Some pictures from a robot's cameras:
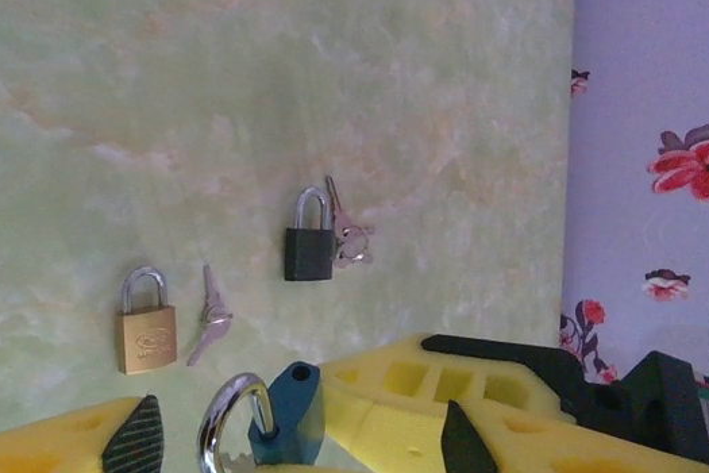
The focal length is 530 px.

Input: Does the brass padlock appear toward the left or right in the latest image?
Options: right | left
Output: left
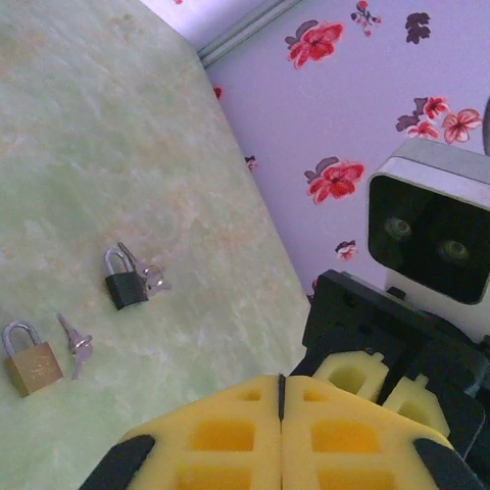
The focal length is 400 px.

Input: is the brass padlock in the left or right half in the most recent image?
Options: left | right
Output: left
